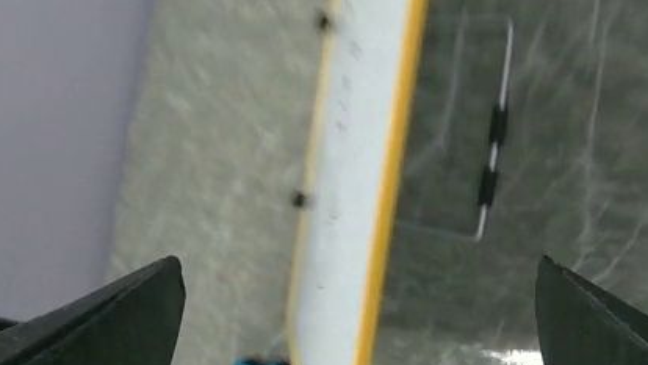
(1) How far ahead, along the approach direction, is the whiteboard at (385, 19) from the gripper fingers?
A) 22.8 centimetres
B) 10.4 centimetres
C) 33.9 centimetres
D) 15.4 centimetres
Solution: D
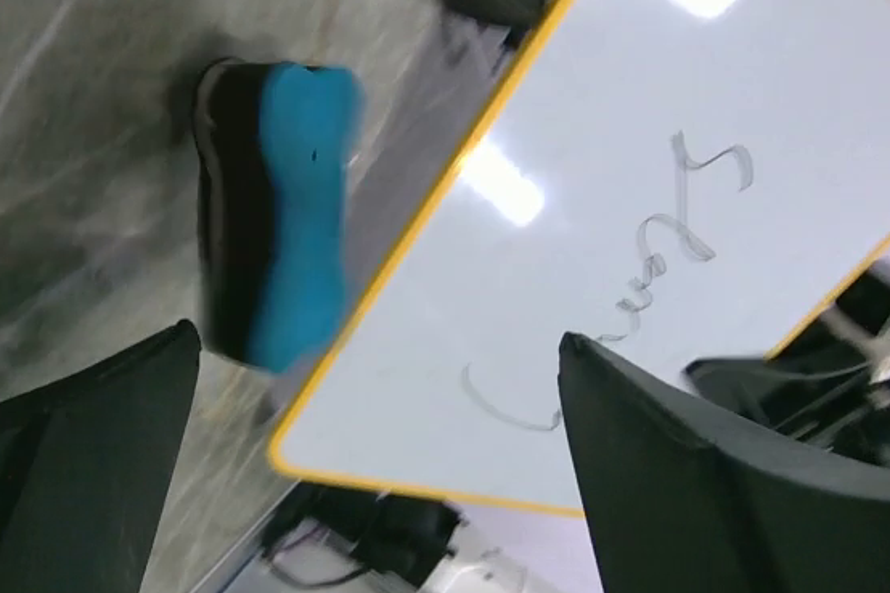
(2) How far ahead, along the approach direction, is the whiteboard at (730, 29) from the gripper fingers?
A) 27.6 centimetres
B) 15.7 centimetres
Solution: B
